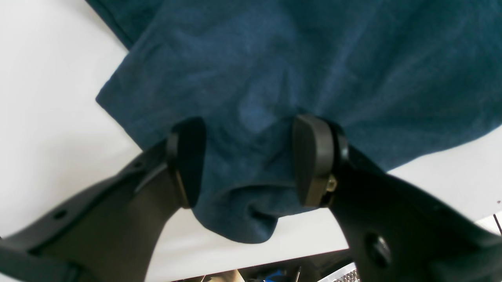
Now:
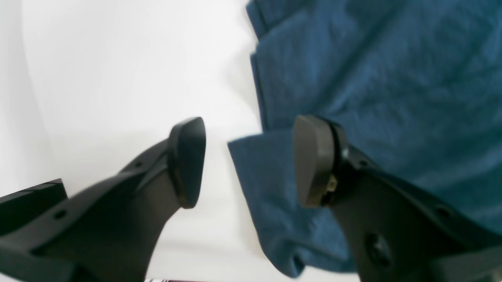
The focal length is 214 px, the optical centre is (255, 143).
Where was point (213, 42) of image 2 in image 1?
out of view
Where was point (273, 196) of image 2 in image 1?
hidden
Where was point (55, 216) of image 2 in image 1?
on the gripper
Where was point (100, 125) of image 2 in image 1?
out of view
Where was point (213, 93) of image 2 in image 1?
[28, 50]
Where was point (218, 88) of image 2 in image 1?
[30, 38]
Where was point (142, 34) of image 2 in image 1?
out of view
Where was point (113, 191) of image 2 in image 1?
on the gripper
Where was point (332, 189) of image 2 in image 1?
on the gripper
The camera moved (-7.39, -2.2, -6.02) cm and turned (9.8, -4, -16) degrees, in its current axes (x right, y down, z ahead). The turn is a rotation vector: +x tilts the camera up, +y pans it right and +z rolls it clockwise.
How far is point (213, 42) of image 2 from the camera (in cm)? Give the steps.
Same point in image 1: out of view, so can't triangulate
Depth ≈ 20.4 cm
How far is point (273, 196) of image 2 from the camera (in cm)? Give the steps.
Same point in image 1: hidden, so can't triangulate
Depth ≈ 21.3 cm
